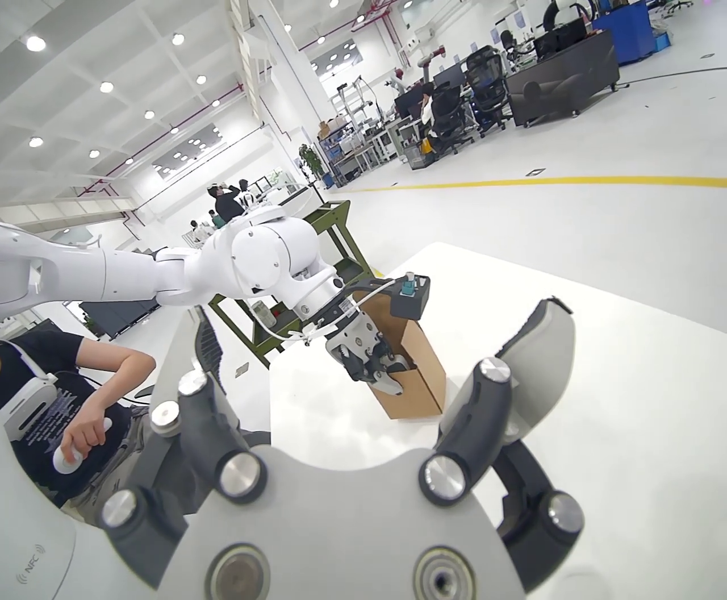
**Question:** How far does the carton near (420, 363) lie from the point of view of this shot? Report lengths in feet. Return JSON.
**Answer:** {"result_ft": 1.1}

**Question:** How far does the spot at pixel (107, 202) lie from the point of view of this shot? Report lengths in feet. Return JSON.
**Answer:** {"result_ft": 17.3}

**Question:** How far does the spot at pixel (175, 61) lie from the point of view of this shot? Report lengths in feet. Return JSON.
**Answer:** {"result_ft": 14.8}

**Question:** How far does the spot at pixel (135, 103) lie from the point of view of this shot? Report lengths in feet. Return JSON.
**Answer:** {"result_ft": 15.4}

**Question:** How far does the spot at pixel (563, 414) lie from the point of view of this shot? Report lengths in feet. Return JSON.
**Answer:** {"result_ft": 1.0}

